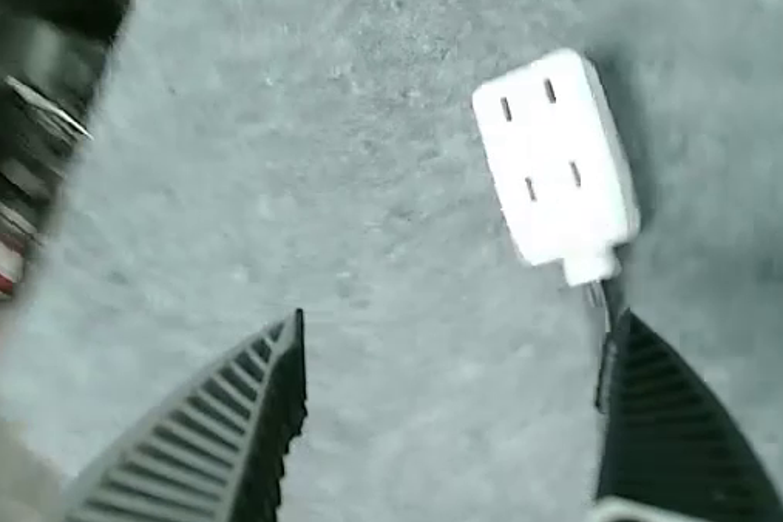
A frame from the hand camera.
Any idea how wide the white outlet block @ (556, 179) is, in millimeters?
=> 33 millimeters
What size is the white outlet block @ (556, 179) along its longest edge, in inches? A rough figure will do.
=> 2 inches
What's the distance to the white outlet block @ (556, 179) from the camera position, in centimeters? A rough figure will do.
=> 18 centimeters
